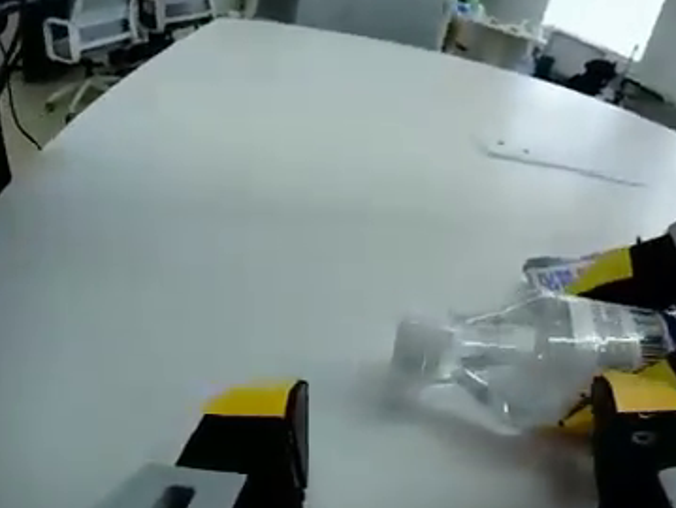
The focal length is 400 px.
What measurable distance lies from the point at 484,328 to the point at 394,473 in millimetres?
70

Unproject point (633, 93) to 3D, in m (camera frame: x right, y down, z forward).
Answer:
(2.001, -1.113, 2.031)

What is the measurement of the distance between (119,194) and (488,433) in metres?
0.264

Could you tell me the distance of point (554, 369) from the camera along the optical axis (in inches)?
5.09

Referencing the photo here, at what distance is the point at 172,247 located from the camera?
8.64 inches

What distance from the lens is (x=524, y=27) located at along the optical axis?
2.816m

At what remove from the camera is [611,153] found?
51.4 centimetres

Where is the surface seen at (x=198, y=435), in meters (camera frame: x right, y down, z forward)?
(-0.036, 0.043, 0.086)

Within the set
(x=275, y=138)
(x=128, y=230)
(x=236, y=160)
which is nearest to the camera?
(x=128, y=230)

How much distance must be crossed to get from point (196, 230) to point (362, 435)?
5.97 inches

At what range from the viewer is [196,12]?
2.255 m

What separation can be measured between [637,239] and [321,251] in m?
0.306

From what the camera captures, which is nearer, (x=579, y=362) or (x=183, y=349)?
(x=579, y=362)

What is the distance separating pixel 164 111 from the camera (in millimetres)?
356

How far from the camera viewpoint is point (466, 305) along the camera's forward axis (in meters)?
0.218

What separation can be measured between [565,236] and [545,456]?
0.209m

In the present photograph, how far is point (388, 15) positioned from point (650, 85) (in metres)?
2.477

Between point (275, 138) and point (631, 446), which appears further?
point (275, 138)

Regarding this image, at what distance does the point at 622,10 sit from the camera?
232.7cm

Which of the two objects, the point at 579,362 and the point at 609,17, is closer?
the point at 579,362

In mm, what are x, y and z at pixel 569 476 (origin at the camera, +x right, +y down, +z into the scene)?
(95, 105, 137)

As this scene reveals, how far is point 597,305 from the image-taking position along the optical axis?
137mm

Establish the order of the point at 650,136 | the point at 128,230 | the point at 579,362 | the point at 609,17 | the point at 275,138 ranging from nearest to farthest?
the point at 579,362 < the point at 128,230 < the point at 275,138 < the point at 650,136 < the point at 609,17
